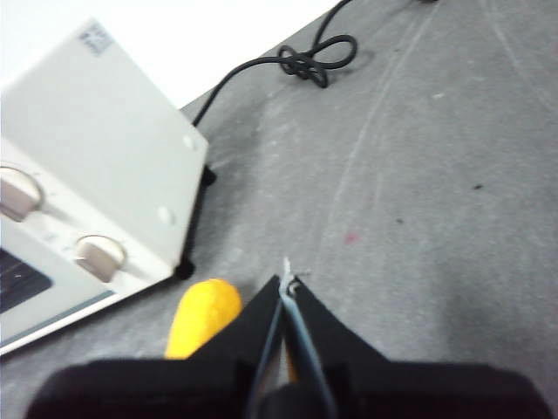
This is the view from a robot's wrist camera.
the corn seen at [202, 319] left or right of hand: left
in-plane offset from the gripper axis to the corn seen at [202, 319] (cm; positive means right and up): (-5.5, -9.1)
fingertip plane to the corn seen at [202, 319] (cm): 10.2
